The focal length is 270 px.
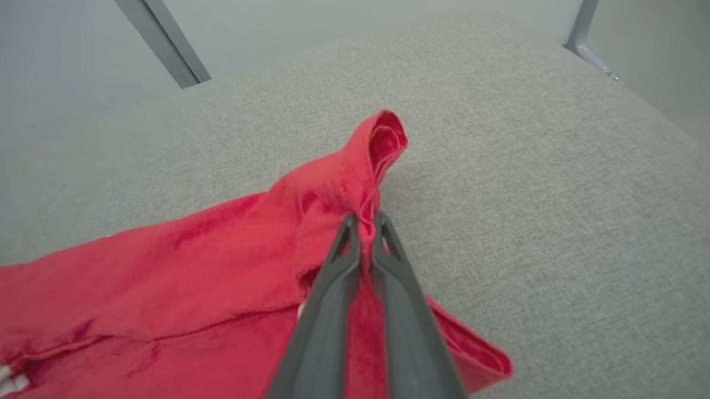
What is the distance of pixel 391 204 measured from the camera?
0.186m

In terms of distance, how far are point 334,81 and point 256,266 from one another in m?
0.208

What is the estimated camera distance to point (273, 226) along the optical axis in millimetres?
165

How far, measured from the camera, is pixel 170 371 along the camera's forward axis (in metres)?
0.134

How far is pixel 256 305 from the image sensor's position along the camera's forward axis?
14.3 cm

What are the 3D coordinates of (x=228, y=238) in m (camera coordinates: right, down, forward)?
(-0.078, 0.025, 0.168)

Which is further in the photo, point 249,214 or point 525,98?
point 525,98

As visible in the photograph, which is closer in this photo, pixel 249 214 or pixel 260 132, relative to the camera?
pixel 249 214

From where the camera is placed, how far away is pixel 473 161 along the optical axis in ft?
0.647

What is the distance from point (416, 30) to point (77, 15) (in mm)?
623

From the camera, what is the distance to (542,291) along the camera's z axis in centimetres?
14.4

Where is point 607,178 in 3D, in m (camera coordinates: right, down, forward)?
(0.166, -0.013, 0.176)

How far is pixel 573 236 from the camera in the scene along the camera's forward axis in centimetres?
15.7

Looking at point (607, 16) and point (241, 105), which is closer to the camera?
point (241, 105)

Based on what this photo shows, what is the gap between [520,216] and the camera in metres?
0.169

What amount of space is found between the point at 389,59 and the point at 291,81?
0.358 feet

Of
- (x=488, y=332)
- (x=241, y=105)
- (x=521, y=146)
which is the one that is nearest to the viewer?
(x=488, y=332)

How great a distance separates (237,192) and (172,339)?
0.346ft

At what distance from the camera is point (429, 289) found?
15.3cm

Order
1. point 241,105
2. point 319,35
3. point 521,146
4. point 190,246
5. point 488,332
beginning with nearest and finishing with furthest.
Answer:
point 488,332 < point 190,246 < point 521,146 < point 241,105 < point 319,35

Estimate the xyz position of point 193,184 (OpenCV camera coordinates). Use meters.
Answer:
(-0.133, -0.011, 0.223)

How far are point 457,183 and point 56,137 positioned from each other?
47.7 centimetres

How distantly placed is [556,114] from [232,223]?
0.256m
